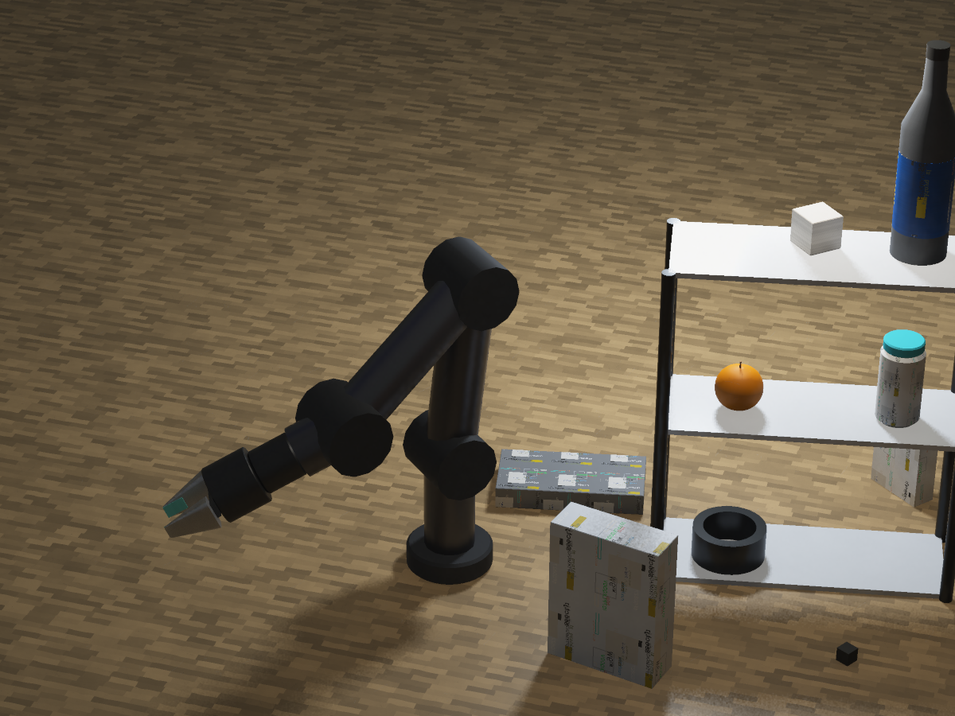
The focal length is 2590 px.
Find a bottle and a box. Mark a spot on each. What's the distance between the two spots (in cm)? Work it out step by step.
Bottle: pixel (925, 168), depth: about 337.3 cm
Box: pixel (611, 594), depth: about 341.3 cm
Offset across the image: about 69.2 cm
Depth offset = 341.3 - 337.3 = 4.0 cm
Straight-line distance = sqrt(offset across the image^2 + depth offset^2) = sqrt(69.2^2 + 4.0^2) = 69.3 cm
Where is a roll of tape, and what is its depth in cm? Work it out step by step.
Location: (728, 551)
Edges: (691, 538), (765, 542)
Size in the image = sqrt((765 - 691)^2 + (542 - 538)^2) = 74 px
True size: about 10.3 cm
Distance from the camera = focal length * true size / size in the image = 2590 * 10.3 / 74 = 360.5 cm
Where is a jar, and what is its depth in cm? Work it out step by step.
Location: (900, 379)
Edges: (895, 427), (905, 330)
Size in the image = sqrt((905 - 895)^2 + (427 - 330)^2) = 98 px
True size: about 13.5 cm
Distance from the camera = focal length * true size / size in the image = 2590 * 13.5 / 98 = 356.8 cm
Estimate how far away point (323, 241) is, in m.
4.574
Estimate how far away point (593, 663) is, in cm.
348.4
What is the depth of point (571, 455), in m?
3.895
